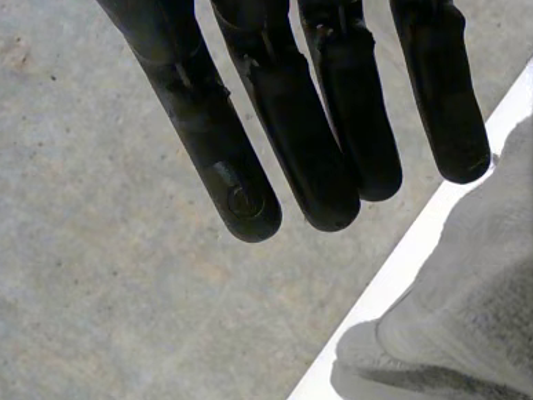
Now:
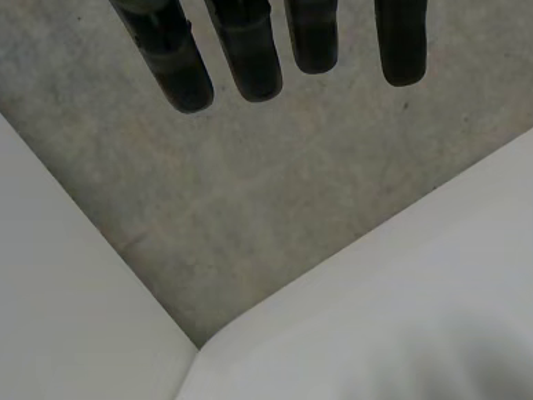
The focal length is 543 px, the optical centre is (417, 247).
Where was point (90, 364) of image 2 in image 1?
out of view
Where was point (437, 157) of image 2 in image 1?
[357, 254]
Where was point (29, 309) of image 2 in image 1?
out of view
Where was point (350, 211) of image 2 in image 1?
[291, 342]
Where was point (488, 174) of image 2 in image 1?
[409, 252]
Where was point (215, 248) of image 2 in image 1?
out of view
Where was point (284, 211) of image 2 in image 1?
[224, 369]
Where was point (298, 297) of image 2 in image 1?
out of view
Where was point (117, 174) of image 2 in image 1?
out of view
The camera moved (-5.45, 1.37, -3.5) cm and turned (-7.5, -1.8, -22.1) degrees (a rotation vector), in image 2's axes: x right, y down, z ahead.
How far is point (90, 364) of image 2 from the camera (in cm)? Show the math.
Same point in image 1: out of view, so can't triangulate
Depth by eye ≈ 43.3 cm
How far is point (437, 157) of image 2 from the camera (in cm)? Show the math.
Same point in image 1: (357, 254)
Lens distortion: small
With the camera's turn undone = (357, 254) rotated by (7.5, 1.8, 22.1) degrees = (389, 164)
Disparity in x = 389 - 437 = -48 px
Pixels from centre = 389 - 417 = -28 px
Depth = (focal length × move right - pixels from centre × move ahead) / disparity = (543 × (-5.45) - (-28) × (-3.5)) / (-48) = (-2959.35 - 98) / (-48) = -3057.35 / (-48) = 63.7 cm
